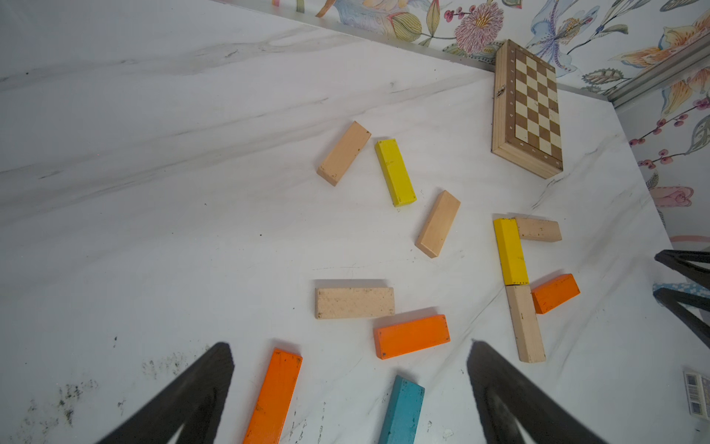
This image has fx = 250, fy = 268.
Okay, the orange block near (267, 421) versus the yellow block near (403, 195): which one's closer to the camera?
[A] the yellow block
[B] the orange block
B
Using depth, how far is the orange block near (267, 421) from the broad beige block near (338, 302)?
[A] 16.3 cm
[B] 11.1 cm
B
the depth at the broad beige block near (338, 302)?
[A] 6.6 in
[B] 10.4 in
B
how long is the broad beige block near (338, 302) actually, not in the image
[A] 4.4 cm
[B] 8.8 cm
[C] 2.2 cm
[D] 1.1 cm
B
